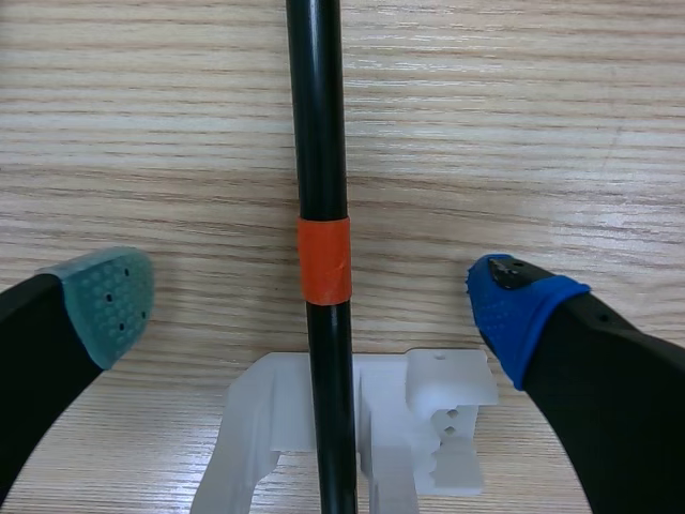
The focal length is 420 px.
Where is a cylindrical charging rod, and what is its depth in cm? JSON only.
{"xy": [313, 18], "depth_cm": 8.3}
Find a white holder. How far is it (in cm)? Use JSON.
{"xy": [420, 396], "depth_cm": 12.8}
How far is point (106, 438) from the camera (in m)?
0.166
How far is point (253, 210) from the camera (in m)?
0.127
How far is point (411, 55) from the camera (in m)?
0.110
